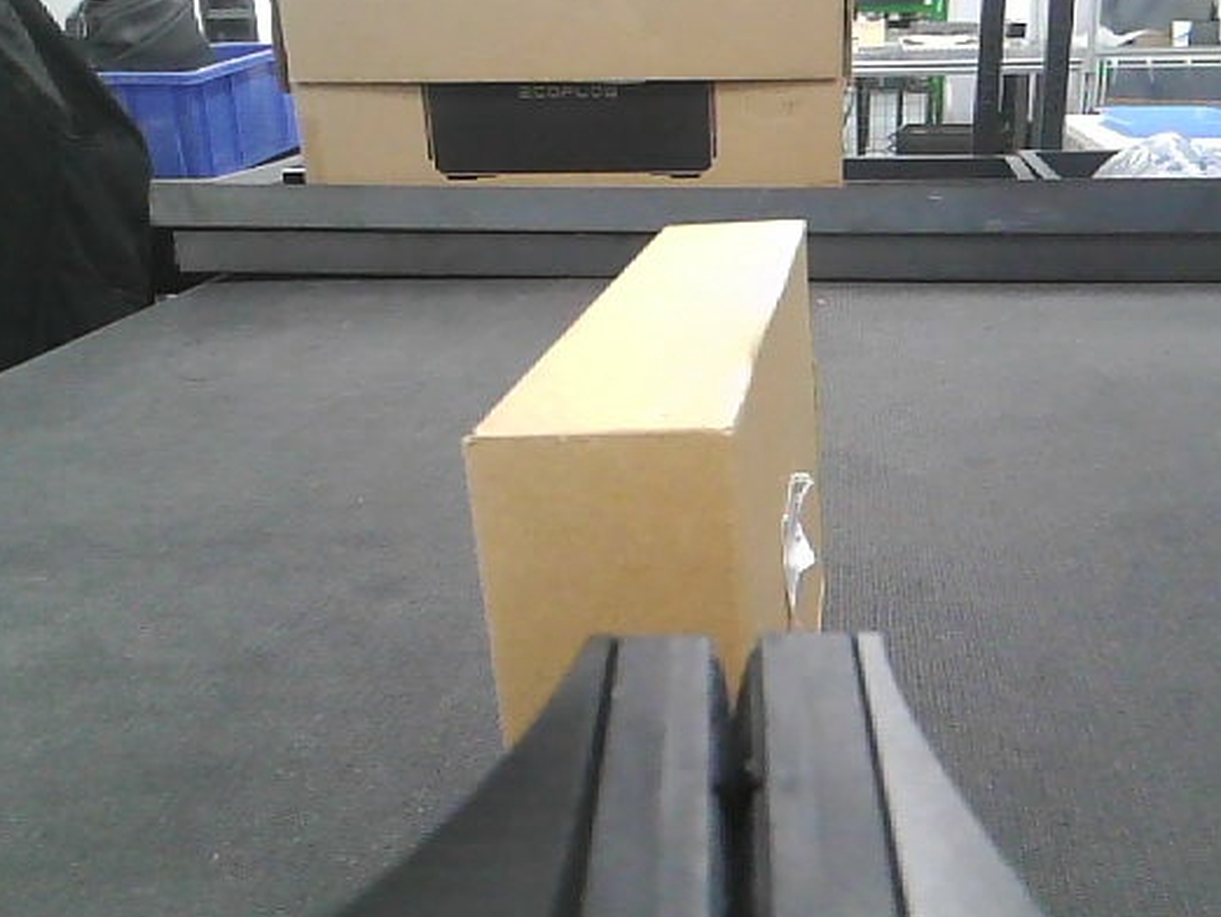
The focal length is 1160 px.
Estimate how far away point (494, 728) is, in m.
0.390
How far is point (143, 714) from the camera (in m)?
0.404
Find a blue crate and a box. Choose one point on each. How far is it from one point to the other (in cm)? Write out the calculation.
Blue crate: at (216, 118), depth ≈ 165.4 cm
Box: at (602, 45), depth ≈ 94.2 cm
Difference across the image ≈ 62.0 cm
Depth difference = 165.4 − 94.2 = 71.2 cm
Straight-line distance = √(difference across the image² + depth difference²) = √(62.0² + 71.2²) = 94.4 cm
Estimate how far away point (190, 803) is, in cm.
35.9
